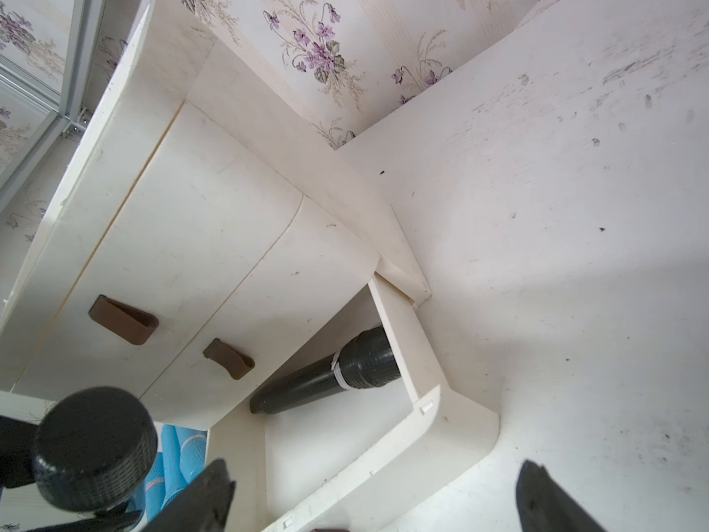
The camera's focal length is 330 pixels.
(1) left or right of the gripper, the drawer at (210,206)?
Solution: left
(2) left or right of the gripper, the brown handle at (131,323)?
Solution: left
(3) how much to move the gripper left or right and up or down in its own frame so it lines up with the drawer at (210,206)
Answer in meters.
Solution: left: 0.10 m / up: 0.04 m
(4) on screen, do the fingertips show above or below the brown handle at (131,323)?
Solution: below
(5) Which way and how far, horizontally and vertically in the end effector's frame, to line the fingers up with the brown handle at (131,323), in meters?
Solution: left: 0.16 m / down: 0.03 m
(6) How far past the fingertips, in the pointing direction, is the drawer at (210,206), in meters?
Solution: approx. 0.13 m
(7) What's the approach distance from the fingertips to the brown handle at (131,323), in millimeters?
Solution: approx. 124 mm
